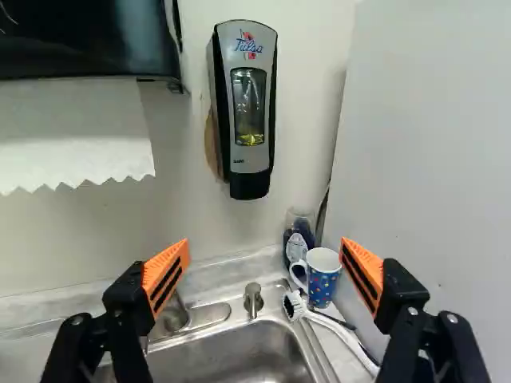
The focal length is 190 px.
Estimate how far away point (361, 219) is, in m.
0.409
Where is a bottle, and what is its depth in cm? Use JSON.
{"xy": [299, 238], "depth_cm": 51.3}
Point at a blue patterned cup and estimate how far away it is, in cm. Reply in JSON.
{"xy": [322, 277], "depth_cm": 45.5}
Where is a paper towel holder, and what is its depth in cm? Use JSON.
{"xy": [88, 40], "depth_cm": 15.0}
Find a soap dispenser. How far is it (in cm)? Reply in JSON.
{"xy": [251, 112], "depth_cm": 33.2}
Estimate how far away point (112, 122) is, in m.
0.212
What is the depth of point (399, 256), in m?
0.327
